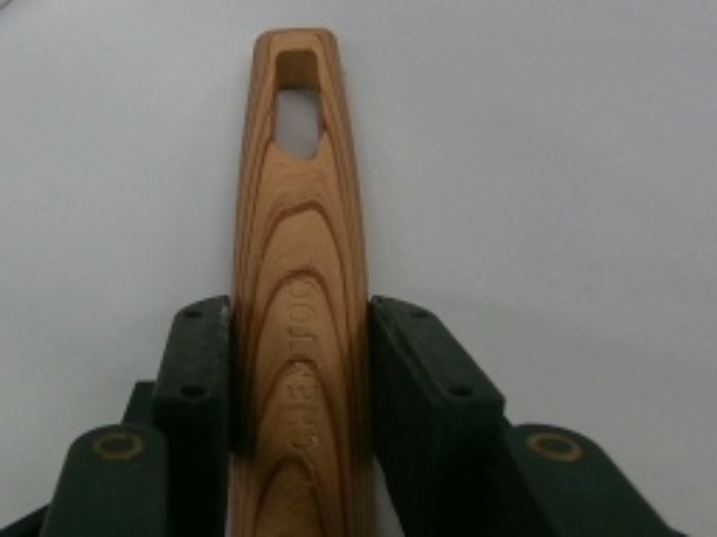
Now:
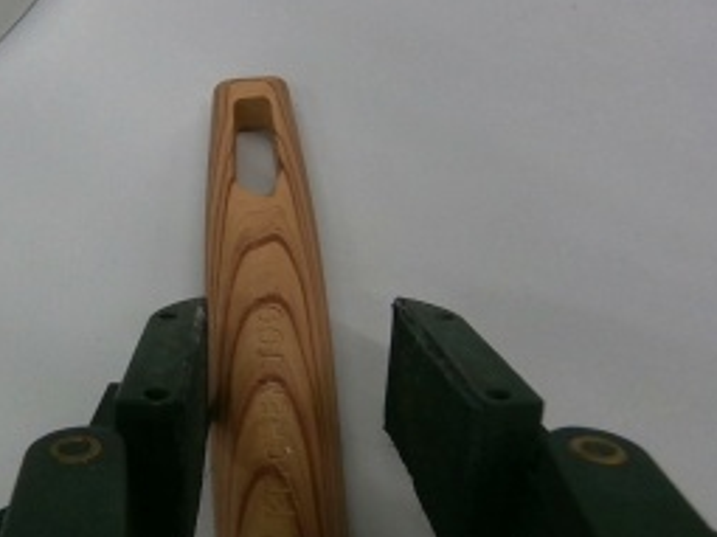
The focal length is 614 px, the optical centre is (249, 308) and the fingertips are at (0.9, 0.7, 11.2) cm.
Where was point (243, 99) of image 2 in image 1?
[286, 52]
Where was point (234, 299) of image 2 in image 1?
[264, 271]
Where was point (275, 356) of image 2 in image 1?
[305, 336]
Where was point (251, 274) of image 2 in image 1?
[285, 244]
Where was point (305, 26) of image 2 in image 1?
out of view
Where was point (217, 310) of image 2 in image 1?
[245, 282]
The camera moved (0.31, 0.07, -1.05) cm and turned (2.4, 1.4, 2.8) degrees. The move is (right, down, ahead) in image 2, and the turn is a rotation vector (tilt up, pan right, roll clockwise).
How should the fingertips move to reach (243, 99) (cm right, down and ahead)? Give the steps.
Same point in image 1: (286, 52)
Lens distortion: small
Corrected for the turn = (286, 52) rotated by (-2.4, -1.4, -2.8) degrees = (259, 81)
Parallax in y = 81 - 99 = -18 px
Pixels from centre = 81 - 308 = -227 px
Depth = (focal length × move down - pixels from centre × move ahead) / parallax = (614 × 0.07 - (-227) × (-1.05)) / (-18) = (42.98 - 238.35) / (-18) = -195.37 / (-18) = 10.9 cm
Right of the camera = (x - centre x) × depth / focal length = (243 - 249) × 10.9 / 614 = -0.1 cm
Down from the camera = (y - centre y) × depth / focal length = (99 - 308) × 10.9 / 614 = -3.7 cm
From the fingertips = (right, down, depth) - fingertips = (-0.1, -3.7, 10.9) - (0.9, 0.7, 11.2) = (-1.0, -4.4, -0.3) cm
Between the fingers? no
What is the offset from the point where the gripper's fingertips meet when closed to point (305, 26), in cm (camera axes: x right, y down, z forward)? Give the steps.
Same point in image 1: out of view, so can't triangulate
Depth ≈ 14.0 cm
Right of the camera = (x - centre x) × depth / focal length = (305 - 249) × 14.0 / 614 = 1.3 cm
Down from the camera = (y - centre y) × depth / focal length = (26 - 308) × 14.0 / 614 = -6.4 cm
From the fingertips = (right, down, depth) - fingertips = (1.3, -6.4, 14.0) - (0.9, 0.7, 11.2) = (0.4, -7.1, 2.8) cm
Between the fingers? no
